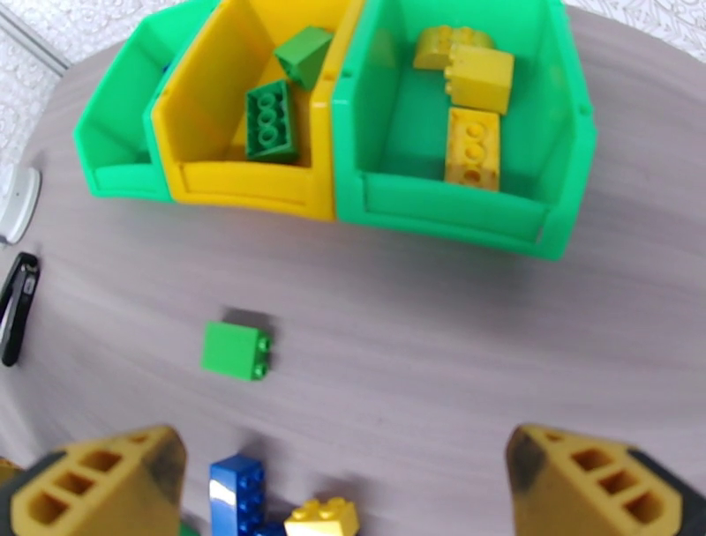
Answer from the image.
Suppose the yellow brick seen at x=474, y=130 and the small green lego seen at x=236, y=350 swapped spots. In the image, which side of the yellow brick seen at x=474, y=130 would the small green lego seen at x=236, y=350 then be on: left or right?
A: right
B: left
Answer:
A
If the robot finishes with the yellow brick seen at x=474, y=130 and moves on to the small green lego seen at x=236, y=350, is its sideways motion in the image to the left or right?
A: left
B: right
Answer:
A
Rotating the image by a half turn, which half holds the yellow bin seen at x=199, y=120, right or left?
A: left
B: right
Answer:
B
